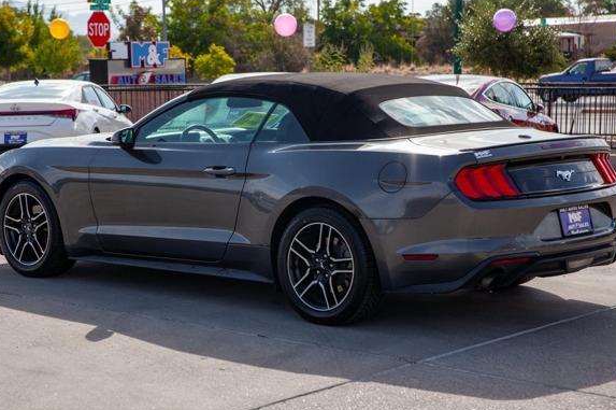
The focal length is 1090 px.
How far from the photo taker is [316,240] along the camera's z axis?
6.65 m

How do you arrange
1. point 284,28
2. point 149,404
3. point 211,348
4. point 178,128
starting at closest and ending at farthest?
point 149,404 < point 211,348 < point 178,128 < point 284,28

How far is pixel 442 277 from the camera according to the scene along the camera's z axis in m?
6.23

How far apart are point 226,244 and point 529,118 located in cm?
1076

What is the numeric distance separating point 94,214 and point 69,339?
1590mm

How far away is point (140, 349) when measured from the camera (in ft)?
20.5

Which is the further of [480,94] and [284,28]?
[284,28]

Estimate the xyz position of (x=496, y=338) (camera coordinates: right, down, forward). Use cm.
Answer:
(110, 78, 637)

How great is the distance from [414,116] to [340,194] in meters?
0.84

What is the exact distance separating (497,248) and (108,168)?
10.00 ft

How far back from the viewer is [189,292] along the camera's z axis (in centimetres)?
784

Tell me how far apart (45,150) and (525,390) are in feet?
14.5

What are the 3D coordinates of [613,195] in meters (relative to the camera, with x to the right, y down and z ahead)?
(1.89, -0.06, 6.73)

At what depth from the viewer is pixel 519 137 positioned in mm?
6659

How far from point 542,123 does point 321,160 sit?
37.2 feet

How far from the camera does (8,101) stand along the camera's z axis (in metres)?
15.7

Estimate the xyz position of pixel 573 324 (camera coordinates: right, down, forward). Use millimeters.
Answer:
(1636, 735, 6705)

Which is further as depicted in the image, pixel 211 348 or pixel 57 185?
pixel 57 185

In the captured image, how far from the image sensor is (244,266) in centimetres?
705

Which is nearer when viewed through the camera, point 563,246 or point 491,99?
point 563,246

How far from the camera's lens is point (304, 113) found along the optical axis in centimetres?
694

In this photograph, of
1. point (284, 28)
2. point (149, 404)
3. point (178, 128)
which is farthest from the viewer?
point (284, 28)

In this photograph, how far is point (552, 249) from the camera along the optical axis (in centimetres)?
627
